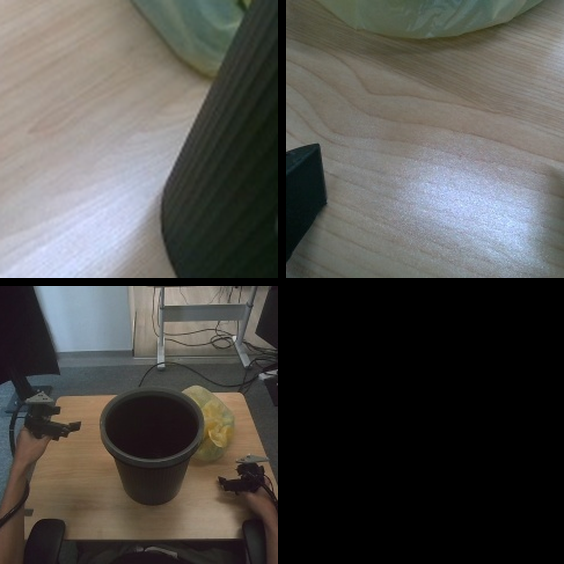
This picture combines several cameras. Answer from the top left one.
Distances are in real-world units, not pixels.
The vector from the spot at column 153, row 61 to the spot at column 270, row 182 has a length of 9.8 in.
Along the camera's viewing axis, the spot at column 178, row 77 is 18.3 in out.
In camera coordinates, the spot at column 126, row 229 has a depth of 13.8 in.
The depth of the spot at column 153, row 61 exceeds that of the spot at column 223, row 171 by 7.7 in.
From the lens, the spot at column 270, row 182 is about 9.5 in away.
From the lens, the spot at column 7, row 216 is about 13.0 in away.
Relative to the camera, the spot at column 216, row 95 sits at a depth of 11.3 in.
